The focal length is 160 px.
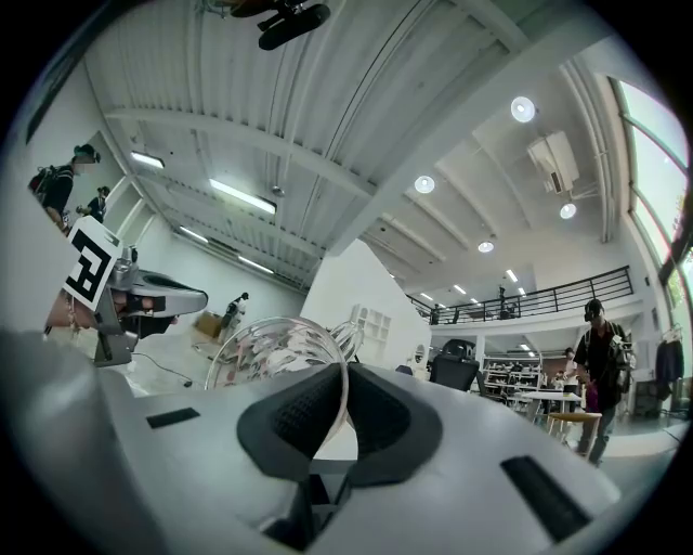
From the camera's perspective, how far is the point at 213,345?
3225 millimetres

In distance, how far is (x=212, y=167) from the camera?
185.2 centimetres

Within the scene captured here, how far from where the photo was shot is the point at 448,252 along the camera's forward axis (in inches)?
276.84

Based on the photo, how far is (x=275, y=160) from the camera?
65.82 inches

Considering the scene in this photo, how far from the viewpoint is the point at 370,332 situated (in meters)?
3.73

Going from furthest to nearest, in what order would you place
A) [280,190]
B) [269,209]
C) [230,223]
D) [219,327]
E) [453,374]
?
[219,327], [230,223], [269,209], [280,190], [453,374]

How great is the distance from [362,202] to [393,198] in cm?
42.3

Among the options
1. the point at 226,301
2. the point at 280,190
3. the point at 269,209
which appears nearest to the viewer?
the point at 280,190

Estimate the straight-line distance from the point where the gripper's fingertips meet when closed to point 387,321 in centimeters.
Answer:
410.2

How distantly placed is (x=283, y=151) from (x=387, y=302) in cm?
384.0

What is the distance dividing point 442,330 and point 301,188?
696.5cm

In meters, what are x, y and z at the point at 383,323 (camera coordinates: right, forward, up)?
(0.907, 3.914, -1.034)

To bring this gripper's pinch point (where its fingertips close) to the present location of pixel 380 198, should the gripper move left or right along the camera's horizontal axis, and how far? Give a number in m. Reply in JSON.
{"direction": "right", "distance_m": 0.357}

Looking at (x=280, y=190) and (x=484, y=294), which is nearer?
(x=280, y=190)

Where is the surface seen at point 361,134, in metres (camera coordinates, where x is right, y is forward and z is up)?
(0.130, 1.220, 1.376)

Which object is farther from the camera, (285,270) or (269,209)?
(285,270)

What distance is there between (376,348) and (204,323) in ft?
15.99

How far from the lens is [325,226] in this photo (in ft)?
8.72

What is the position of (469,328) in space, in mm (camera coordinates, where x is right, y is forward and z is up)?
(4532, 5098, -1749)

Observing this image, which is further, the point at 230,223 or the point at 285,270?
the point at 285,270

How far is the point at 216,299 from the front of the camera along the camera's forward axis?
4383 millimetres

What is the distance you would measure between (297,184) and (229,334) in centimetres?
427.9

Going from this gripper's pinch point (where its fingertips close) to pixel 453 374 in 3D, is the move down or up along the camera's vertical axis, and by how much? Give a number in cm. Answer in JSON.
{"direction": "down", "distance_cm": 69.6}

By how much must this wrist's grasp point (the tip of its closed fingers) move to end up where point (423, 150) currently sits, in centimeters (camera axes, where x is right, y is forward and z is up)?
(60.5, 89.1, 108.1)

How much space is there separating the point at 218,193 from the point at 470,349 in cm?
445.9

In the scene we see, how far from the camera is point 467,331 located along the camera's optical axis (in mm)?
5137

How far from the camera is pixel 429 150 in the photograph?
0.98m
